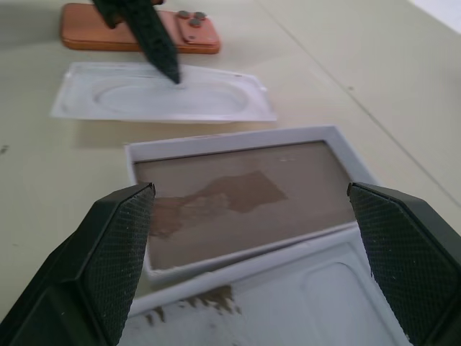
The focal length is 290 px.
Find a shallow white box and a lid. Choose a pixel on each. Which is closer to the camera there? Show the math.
Shallow white box: pixel (229, 142), depth ≈ 22.9 cm
Lid: pixel (130, 91), depth ≈ 25.7 cm
Comparison: 22.9 < 25.7
Closer: shallow white box
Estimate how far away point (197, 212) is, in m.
0.192
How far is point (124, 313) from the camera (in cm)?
7.2
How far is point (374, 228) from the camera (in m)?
0.084
